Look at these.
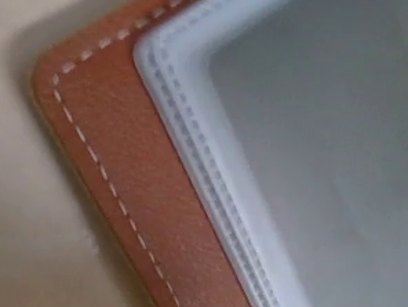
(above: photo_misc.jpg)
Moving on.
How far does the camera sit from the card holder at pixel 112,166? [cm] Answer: 7.2cm
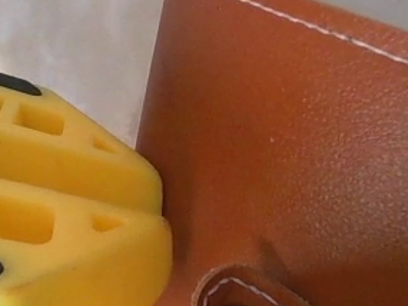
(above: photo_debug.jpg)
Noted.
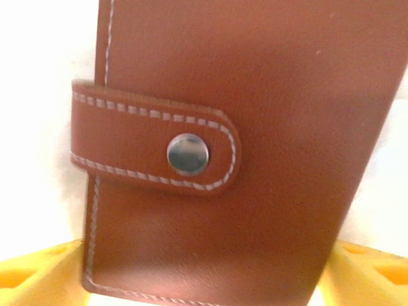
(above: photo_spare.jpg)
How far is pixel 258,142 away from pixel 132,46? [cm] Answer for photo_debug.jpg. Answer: 5.5cm
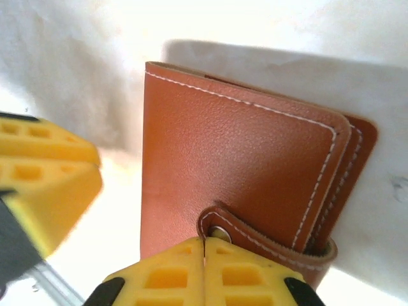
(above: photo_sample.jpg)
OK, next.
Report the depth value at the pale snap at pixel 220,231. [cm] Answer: 9.2cm
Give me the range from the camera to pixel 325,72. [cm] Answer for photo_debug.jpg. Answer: 8.3cm
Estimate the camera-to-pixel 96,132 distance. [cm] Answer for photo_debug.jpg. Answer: 11.7cm
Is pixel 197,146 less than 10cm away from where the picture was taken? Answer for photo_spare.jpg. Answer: yes
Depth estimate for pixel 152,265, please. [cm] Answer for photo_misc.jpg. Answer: 7.8cm
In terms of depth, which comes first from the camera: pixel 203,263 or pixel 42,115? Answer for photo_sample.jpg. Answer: pixel 203,263
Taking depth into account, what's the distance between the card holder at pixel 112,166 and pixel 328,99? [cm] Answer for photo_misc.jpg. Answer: 3.7cm
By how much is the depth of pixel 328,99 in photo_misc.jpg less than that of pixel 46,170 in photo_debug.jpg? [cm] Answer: 2.1cm
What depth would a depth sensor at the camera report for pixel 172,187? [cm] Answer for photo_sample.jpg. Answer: 10.7cm
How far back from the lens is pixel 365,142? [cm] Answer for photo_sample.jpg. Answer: 6.9cm
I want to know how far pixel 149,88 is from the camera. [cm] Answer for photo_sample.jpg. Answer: 9.8cm
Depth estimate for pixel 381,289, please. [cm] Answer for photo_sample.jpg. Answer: 8.3cm
